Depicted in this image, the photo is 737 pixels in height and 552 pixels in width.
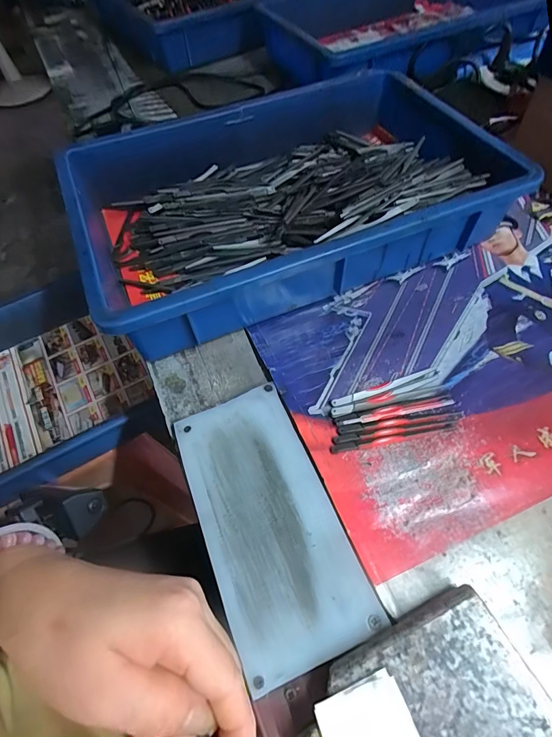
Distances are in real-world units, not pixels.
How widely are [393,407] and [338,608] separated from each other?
158mm

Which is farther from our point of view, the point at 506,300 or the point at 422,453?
the point at 506,300

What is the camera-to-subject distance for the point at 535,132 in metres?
0.472

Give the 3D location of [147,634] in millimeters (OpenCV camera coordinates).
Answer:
(-57, 117, 161)

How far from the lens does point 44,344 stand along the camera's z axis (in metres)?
0.628

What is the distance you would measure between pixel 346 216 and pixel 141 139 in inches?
10.34

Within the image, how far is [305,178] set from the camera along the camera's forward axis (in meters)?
0.466

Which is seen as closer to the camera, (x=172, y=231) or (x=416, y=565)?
(x=416, y=565)

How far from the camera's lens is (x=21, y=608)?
168 mm

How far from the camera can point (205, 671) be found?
16.5 centimetres

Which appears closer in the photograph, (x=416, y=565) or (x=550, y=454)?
(x=416, y=565)

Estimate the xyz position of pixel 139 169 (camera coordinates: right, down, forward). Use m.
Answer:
(-0.170, -0.246, 0.492)

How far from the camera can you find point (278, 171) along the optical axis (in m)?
0.491

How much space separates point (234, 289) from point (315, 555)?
0.695 feet

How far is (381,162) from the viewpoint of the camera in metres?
0.448

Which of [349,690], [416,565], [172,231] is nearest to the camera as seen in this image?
[349,690]

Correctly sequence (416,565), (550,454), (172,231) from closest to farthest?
1. (416,565)
2. (550,454)
3. (172,231)

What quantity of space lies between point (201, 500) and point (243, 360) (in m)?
0.136

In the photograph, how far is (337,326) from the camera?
1.233 ft

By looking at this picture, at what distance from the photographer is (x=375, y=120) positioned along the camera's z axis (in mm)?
547

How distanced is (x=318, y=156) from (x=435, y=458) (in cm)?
39.0

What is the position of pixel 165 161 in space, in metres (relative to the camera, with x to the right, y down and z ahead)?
(-0.138, -0.257, 0.494)

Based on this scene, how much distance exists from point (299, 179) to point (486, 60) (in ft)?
1.309
